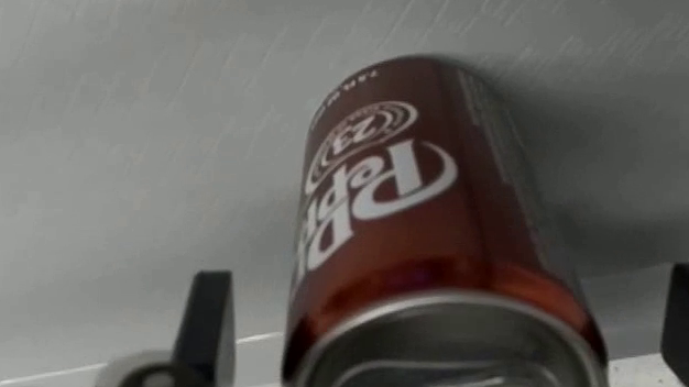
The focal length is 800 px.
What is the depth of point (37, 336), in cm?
26.8
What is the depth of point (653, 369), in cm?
26.3
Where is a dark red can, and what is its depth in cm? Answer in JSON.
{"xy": [446, 347], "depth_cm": 13.0}
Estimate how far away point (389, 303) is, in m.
0.127
